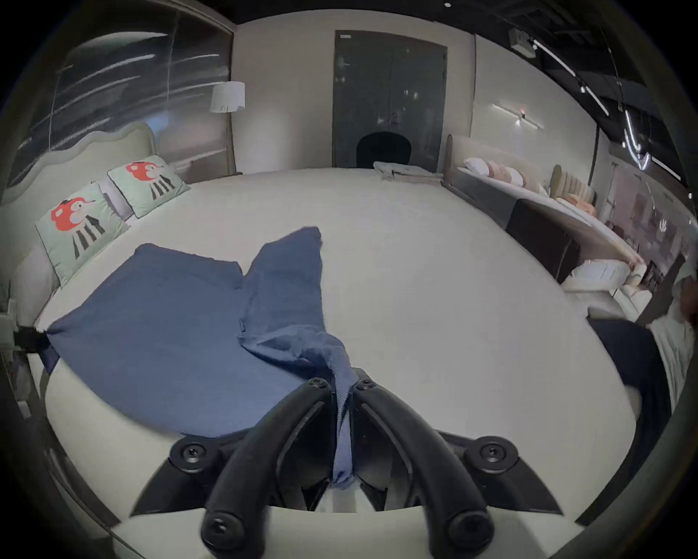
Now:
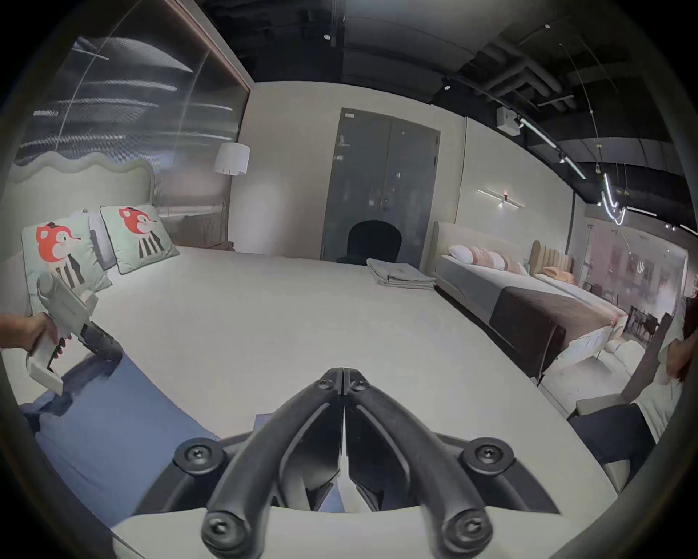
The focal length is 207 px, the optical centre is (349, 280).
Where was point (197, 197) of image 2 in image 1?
[200, 141]
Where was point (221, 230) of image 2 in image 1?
[228, 166]
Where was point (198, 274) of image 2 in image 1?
[211, 195]
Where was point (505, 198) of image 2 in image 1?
[522, 116]
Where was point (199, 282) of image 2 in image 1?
[212, 199]
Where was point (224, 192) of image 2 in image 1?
[226, 134]
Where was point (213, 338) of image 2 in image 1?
[225, 223]
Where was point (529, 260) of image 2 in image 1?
[549, 183]
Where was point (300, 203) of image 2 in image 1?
[305, 126]
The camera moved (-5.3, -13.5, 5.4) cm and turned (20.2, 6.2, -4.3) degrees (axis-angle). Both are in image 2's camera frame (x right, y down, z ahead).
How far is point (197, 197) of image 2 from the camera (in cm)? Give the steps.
In image 1: (200, 141)
Lens distortion: too large to triangulate
Depth ≈ 171.8 cm
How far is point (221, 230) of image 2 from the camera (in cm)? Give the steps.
In image 1: (228, 166)
Lens distortion: too large to triangulate
Depth ≈ 232.6 cm
